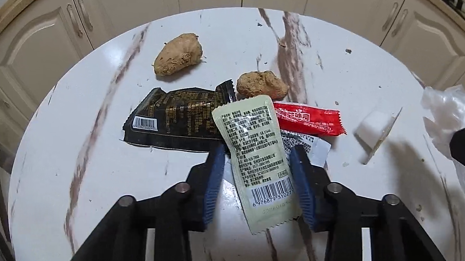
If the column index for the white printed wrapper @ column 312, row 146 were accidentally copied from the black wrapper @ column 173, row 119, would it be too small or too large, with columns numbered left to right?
too small
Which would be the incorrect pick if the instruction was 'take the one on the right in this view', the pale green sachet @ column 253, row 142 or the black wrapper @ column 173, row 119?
the black wrapper
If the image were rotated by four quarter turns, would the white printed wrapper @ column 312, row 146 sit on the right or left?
right
